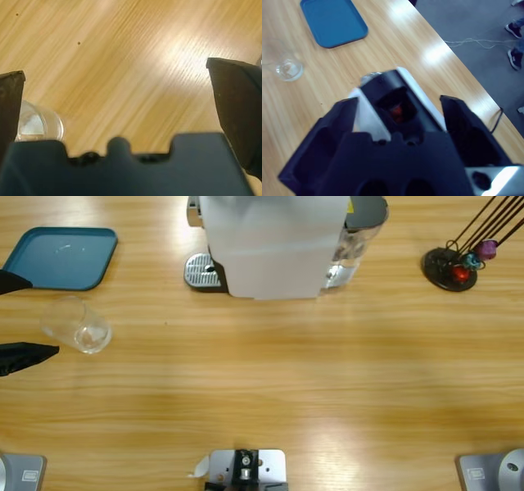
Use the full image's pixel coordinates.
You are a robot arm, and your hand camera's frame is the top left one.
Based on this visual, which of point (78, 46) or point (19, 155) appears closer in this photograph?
point (19, 155)

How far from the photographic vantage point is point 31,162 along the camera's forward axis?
52mm

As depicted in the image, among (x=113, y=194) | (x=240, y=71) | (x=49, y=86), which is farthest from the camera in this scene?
(x=49, y=86)

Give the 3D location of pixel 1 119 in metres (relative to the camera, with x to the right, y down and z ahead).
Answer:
(-0.053, 0.009, 0.095)

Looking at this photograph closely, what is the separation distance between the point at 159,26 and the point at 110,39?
0.232 ft

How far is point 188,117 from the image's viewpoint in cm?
31.7

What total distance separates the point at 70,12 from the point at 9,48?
98mm

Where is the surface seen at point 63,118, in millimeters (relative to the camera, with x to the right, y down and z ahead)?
(-89, 28, 312)

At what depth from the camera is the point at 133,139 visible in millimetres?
313

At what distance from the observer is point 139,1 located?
12.93 inches

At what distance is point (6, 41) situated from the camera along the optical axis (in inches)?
12.48

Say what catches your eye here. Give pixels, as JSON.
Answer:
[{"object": "glass", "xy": [37, 122]}]

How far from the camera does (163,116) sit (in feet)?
1.038

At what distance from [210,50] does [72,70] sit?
0.622 feet

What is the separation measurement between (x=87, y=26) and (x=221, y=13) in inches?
7.29

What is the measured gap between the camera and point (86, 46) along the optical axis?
0.321m

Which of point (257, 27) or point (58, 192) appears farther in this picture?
point (257, 27)

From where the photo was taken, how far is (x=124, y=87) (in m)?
0.318
